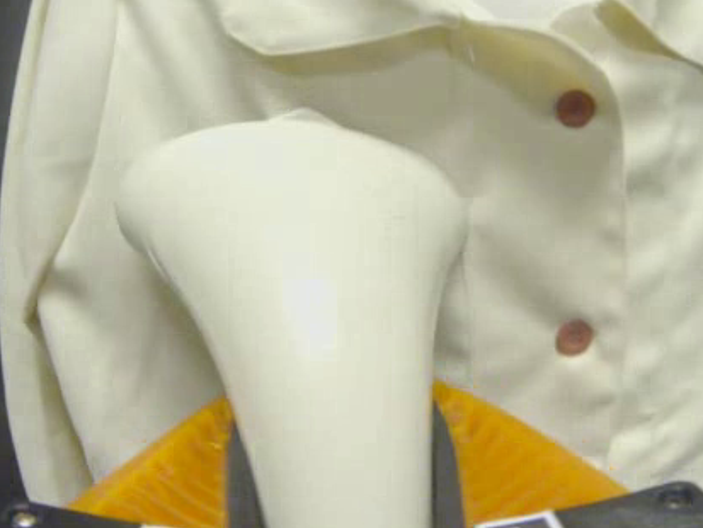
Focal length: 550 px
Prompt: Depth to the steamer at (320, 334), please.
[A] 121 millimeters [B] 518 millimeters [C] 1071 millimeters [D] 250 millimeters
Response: A

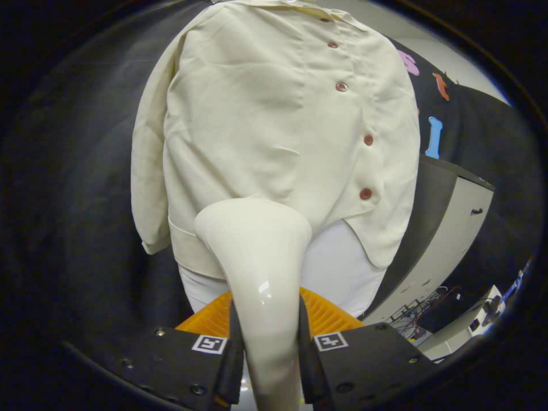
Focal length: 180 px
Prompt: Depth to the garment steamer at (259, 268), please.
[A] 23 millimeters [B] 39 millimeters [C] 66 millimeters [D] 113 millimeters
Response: D

